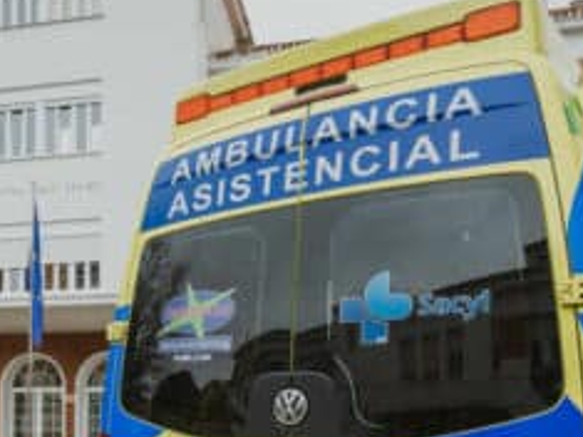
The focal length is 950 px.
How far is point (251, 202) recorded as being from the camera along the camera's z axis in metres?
3.55

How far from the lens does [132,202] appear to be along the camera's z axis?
81.0ft

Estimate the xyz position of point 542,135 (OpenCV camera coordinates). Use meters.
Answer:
(0.75, -0.25, 3.03)

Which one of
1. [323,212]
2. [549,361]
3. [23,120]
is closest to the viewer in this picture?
[549,361]

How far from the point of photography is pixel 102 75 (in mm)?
25504

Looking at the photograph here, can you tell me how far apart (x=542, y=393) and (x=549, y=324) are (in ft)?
0.66

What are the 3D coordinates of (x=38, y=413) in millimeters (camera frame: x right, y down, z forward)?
(-6823, 5247, 24860)

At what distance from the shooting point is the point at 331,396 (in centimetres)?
312

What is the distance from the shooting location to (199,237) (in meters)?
3.67

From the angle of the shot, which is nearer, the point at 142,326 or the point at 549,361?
the point at 549,361

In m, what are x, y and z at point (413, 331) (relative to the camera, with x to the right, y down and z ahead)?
(0.37, 0.36, 3.04)

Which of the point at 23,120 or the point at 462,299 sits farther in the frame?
the point at 23,120

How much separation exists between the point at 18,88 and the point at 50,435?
9594 millimetres

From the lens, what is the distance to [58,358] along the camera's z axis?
24857mm

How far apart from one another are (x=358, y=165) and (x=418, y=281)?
0.48m

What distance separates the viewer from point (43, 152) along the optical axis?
83.6 feet

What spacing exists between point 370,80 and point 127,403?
1.55 m

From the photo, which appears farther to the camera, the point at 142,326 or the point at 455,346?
the point at 142,326

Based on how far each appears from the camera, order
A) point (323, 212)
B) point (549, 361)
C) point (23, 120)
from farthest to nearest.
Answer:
point (23, 120)
point (323, 212)
point (549, 361)

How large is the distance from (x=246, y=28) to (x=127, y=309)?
30476mm

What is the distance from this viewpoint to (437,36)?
11.3 ft

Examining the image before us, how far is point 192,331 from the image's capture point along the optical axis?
3.57m

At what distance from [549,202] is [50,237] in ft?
76.3
